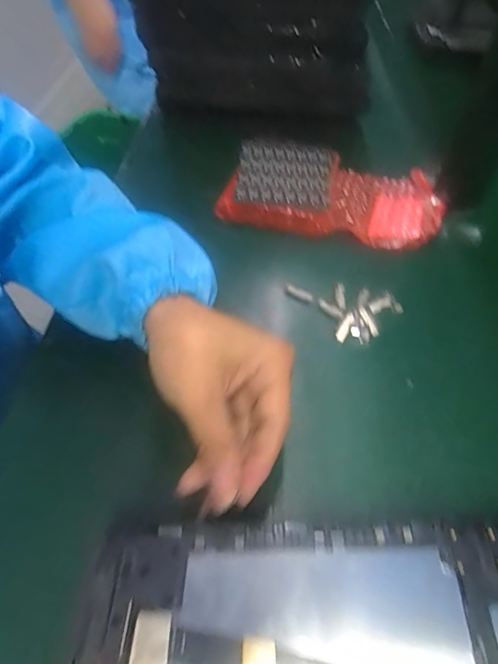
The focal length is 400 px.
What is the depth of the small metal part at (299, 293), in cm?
35.2
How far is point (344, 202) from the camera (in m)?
0.410
